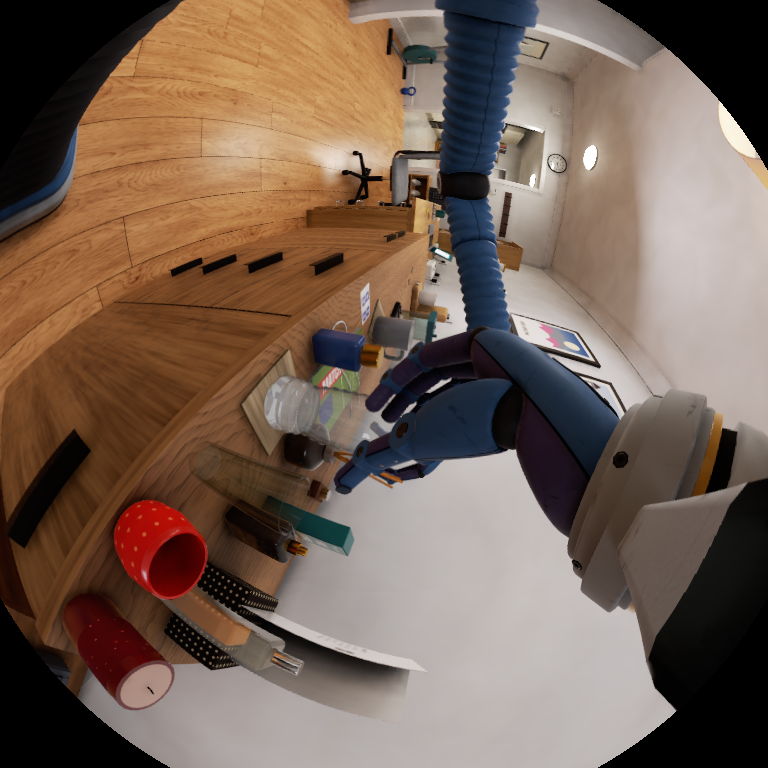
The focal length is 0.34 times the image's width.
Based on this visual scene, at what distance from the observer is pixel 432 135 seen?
4456mm

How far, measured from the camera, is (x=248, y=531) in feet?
0.728

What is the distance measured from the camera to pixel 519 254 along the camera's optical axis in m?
2.605

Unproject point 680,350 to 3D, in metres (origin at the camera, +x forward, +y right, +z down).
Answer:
(0.789, 1.649, -0.186)

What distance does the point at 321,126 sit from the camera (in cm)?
118.6

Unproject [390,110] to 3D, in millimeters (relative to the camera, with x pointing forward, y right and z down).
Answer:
(2005, 80, -3361)

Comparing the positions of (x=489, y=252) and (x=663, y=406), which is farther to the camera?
(x=489, y=252)

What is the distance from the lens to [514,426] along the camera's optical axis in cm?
7.7

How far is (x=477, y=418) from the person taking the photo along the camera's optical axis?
0.085 metres

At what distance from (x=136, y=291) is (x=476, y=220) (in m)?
0.961

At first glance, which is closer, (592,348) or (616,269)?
(592,348)

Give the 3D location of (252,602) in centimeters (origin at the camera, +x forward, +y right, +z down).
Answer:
(18.1, -13.4, 22.3)

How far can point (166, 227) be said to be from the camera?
0.632 meters

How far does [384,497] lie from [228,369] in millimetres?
462

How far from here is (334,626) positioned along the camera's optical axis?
335mm

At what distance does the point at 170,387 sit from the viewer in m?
0.213

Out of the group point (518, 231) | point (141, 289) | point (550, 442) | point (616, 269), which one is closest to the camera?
point (550, 442)

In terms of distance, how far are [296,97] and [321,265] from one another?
1.553 metres

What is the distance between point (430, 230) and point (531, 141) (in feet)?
18.401

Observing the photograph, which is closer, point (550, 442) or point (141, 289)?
point (550, 442)

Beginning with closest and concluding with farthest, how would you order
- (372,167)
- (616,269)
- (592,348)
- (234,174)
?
(234,174)
(592,348)
(616,269)
(372,167)

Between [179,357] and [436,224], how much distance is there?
9.227 ft

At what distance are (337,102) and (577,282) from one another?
2.916 m
